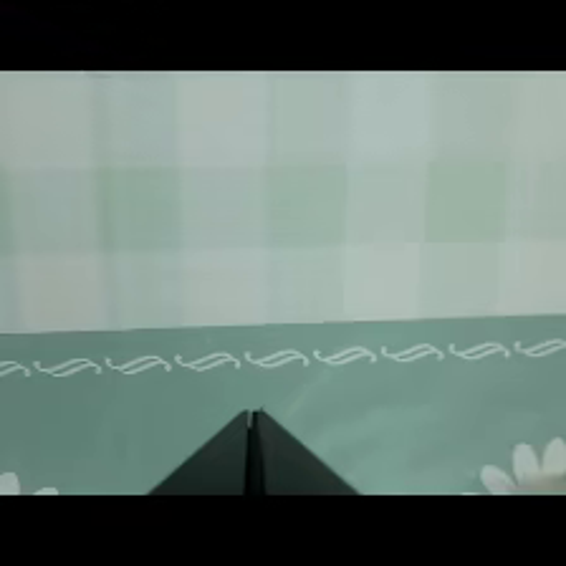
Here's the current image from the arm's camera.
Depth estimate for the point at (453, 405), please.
Approximately 323 mm.

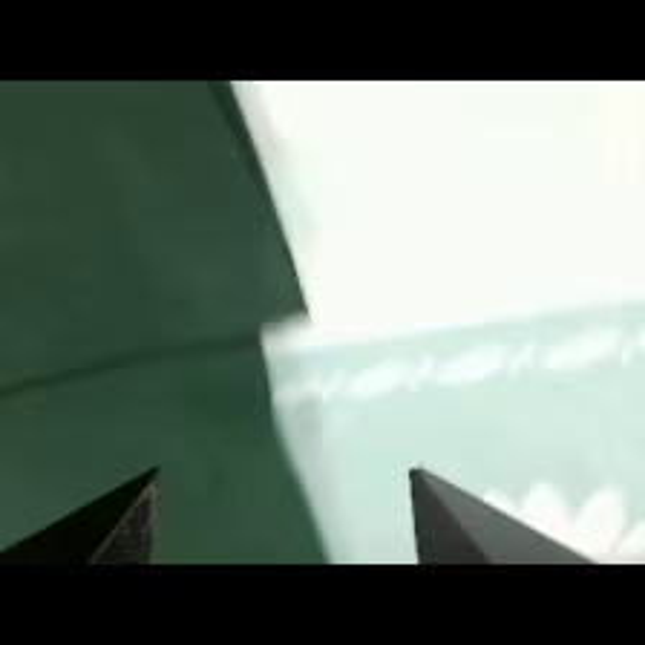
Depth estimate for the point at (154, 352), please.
Approximately 291 mm.

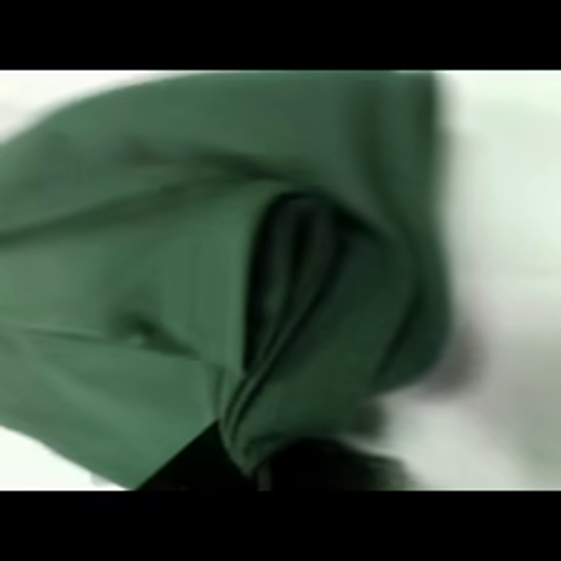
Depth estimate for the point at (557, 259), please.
Approximately 116 mm.

